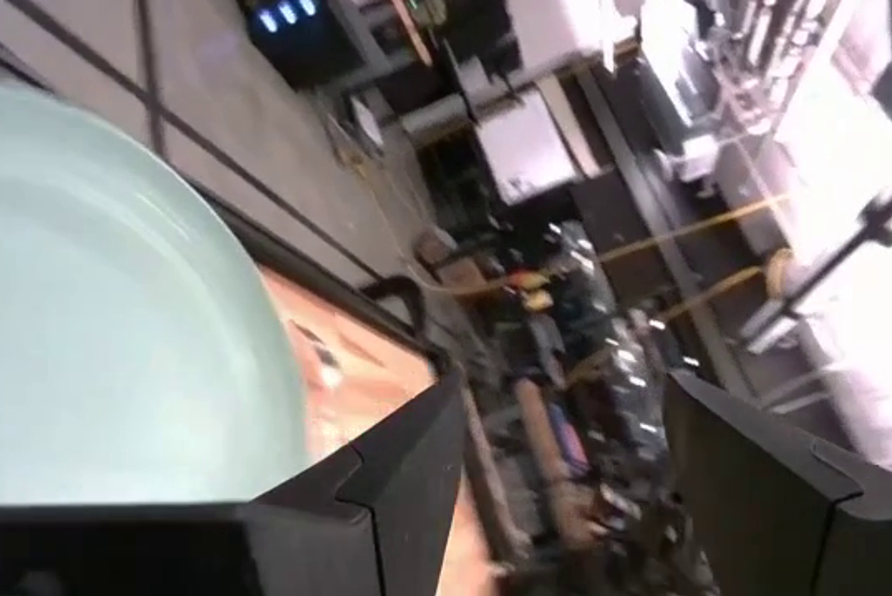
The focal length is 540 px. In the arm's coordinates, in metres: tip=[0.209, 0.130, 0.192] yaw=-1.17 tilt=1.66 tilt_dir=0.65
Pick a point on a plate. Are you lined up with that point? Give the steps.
Plate: at (140, 395)
Going straight down, the gripper lands: left of the picture
Gap right in the picture ≈ -0.034 m, after correcting for the viewing angle (in raw pixels, the point is right of the landing spot)
Gap up in the picture ≈ 0.157 m
Picture right, in the arm's axes = (cos(yaw), sin(yaw)) = (cos(-1.17), sin(-1.17)) = (0.390, -0.921)
Picture up, in the arm's axes = (-sin(yaw), cos(yaw)) = (0.921, 0.390)
Move = gap right × picture right + gap up × picture up = -0.034 × (0.390, -0.921) + 0.157 × (0.921, 0.390) = (0.131, 0.093) m
Target = tip + move = (0.209, 0.130) + (0.131, 0.093) = (0.340, 0.223) m
Distance to move = √(0.131² + 0.093²) = 0.161 m
Lined up (within 0.02 m)? 0.161 ≥ 0.02, so no
